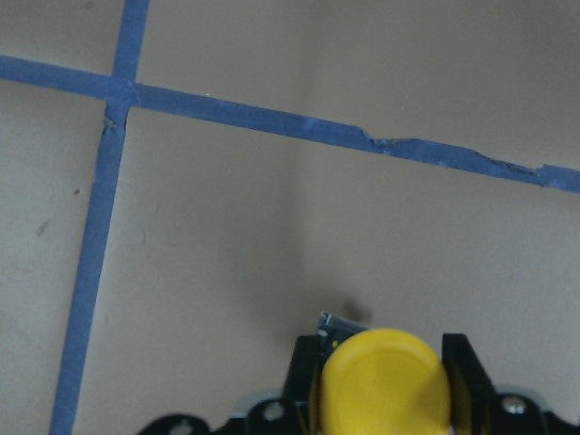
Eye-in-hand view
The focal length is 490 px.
Operator: What distance separates the yellow button seen at column 385, row 393 from the camera? Reply in plain English.
Robot: Measured from the camera, the yellow button seen at column 385, row 393 is 14.4 cm away.
